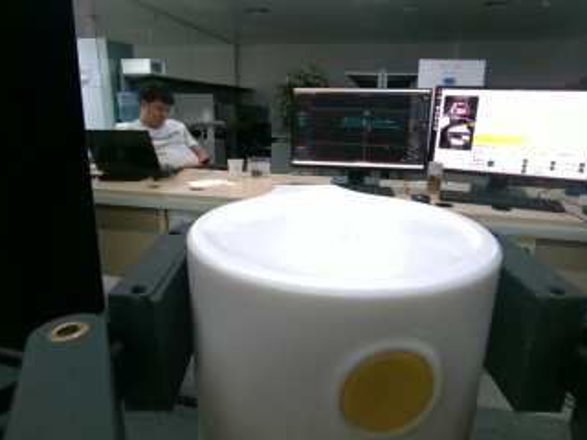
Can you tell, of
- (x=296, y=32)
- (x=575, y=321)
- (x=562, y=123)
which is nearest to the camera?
(x=575, y=321)

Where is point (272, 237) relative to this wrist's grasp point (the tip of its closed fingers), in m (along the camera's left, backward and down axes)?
(0.013, 0.034, -0.003)

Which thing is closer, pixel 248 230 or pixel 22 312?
pixel 248 230

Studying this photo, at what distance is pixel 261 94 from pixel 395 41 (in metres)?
1.762

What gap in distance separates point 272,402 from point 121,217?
1769 mm

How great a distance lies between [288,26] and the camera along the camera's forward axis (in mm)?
4666

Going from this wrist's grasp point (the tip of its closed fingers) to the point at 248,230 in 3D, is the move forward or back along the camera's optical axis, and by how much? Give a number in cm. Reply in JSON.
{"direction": "back", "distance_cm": 3.0}

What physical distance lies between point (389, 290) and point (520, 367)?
36 millimetres

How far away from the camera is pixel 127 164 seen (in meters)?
1.878

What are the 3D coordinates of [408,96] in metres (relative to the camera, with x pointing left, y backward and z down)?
(-0.524, -1.822, -0.566)

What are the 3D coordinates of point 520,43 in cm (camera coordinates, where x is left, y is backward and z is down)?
(-251.8, -441.0, -197.0)

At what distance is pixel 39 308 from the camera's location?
131.5 cm

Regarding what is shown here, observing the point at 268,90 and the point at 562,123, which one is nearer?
the point at 562,123

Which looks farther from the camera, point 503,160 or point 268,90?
point 268,90

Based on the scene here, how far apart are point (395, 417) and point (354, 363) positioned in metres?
0.013

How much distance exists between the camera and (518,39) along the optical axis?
174.15 inches

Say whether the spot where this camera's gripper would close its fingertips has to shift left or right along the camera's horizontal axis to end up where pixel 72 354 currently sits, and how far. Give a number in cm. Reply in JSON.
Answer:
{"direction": "left", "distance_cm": 4.3}

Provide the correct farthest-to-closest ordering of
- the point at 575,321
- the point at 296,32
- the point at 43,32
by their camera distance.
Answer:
the point at 296,32 > the point at 43,32 > the point at 575,321

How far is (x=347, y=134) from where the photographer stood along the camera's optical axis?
189.1 centimetres

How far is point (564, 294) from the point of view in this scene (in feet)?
0.236

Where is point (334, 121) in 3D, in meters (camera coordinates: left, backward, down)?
(-0.195, -1.884, -0.463)

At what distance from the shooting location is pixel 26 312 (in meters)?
1.275

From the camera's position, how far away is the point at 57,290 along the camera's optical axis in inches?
51.55

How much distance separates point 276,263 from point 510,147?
6.160ft

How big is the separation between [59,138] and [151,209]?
1.742 feet

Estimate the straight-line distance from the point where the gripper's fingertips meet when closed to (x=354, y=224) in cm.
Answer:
2.8

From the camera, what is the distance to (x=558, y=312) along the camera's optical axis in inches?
2.78
